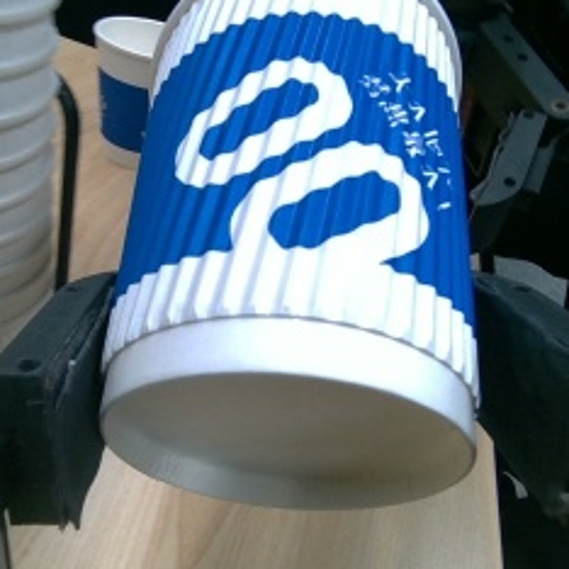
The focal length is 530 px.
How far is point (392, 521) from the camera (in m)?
0.233
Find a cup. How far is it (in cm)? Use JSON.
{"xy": [288, 402], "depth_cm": 6.4}
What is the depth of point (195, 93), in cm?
7.9
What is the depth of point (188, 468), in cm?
8.9
